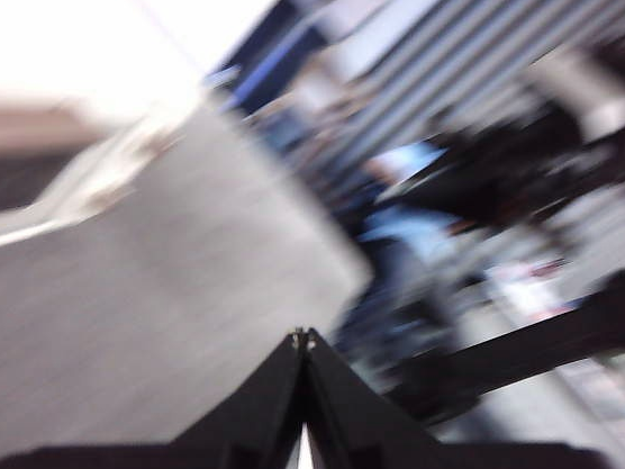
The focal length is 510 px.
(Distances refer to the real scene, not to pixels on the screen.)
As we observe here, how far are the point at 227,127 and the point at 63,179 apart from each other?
59.5 cm

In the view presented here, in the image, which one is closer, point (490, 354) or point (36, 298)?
point (36, 298)

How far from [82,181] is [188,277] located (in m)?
0.195

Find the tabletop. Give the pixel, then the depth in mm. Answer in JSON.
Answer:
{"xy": [125, 309], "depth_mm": 476}

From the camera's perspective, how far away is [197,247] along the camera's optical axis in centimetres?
63.1

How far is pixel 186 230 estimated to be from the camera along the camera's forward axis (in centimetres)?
63.8

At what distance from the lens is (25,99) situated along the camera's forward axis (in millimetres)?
252

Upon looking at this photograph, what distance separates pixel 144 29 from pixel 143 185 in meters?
0.267

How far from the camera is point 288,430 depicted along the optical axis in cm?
9.6

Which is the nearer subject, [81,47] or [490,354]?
[81,47]

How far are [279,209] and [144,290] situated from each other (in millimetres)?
407

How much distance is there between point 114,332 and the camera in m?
0.450

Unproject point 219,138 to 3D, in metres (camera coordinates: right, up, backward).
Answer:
(-0.164, 0.169, -0.901)

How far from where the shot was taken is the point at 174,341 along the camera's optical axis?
19.56 inches

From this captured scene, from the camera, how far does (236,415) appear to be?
0.282 feet

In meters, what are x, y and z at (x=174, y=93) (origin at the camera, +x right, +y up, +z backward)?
(-0.104, 0.106, -0.385)

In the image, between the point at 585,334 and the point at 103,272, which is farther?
the point at 585,334

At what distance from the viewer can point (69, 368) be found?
0.396m
